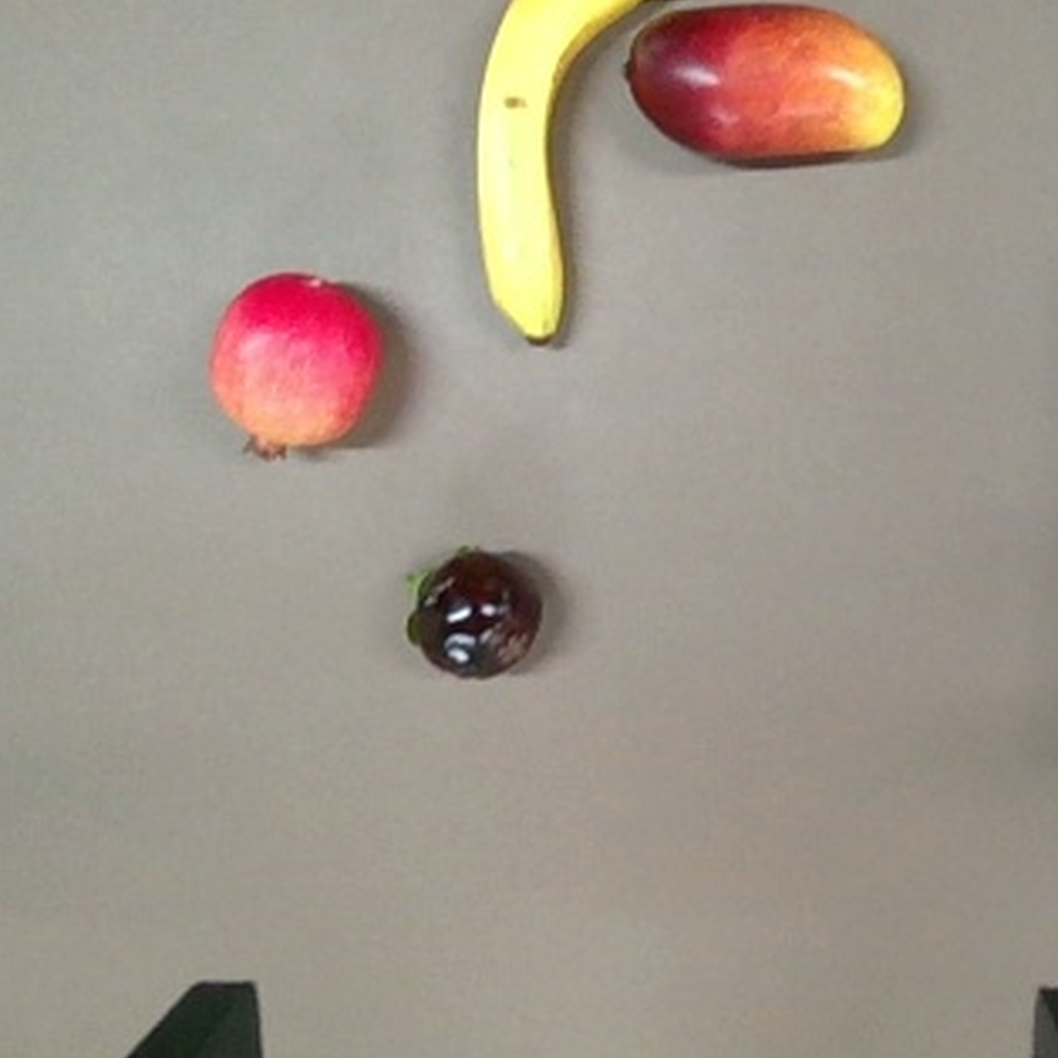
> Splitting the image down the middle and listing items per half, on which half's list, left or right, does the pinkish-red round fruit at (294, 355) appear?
left
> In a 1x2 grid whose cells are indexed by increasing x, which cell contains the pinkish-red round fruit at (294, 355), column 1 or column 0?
column 0
